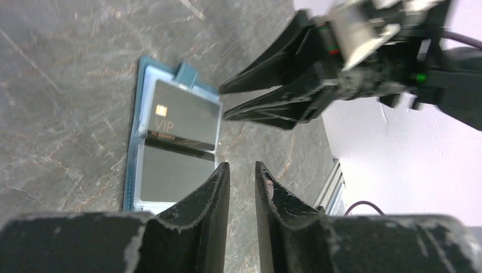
Would the hand remain short of the black VIP card @ (185, 114) following a 4 cm forward move along its axis?
Yes.
hand lined up w/ the black VIP card @ (185, 114) to within 3.9 cm?
No.
